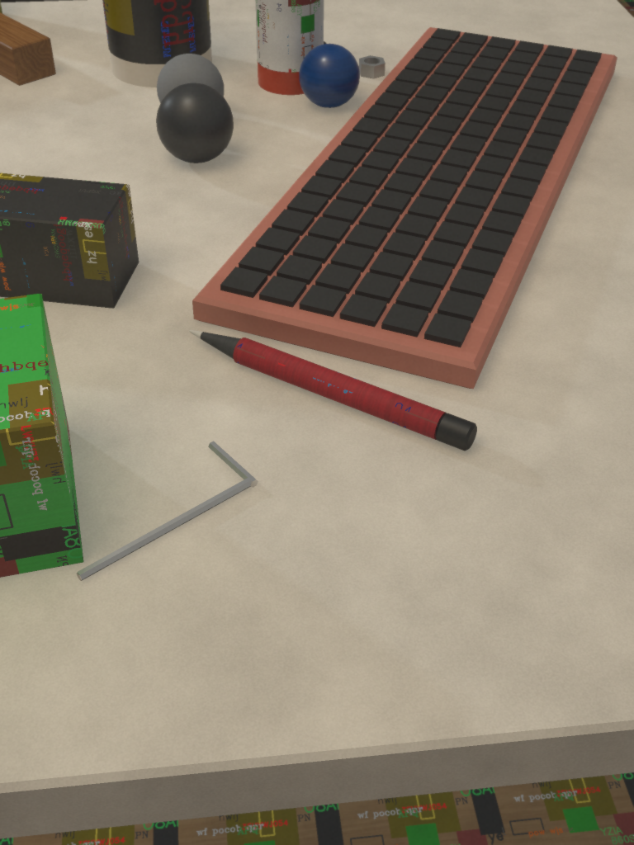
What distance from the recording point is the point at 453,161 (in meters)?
0.54

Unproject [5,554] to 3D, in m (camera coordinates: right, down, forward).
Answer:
(-0.104, 0.044, 0.337)

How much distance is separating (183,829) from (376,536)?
100.2cm

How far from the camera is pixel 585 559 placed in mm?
353

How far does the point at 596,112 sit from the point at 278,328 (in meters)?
0.31

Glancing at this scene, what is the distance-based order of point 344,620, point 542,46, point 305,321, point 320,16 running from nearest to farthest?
point 344,620 < point 305,321 < point 320,16 < point 542,46

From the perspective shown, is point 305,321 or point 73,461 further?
point 305,321

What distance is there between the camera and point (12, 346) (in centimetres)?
33.5

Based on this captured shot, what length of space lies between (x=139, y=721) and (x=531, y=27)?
24.07 inches

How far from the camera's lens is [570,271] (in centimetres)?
49.2

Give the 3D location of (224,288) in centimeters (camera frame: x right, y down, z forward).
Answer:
(-4.1, -6.0, 45.0)

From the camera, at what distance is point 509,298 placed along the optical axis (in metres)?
0.46

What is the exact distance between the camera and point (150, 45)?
2.073 feet

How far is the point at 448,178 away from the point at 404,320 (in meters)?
0.13

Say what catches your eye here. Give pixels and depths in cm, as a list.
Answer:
- ball (195, 123): 54.2 cm
- marker (346, 389): 40.7 cm

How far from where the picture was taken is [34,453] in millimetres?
312

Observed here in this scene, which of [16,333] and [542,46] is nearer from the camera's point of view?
[16,333]

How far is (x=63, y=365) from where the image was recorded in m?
0.43
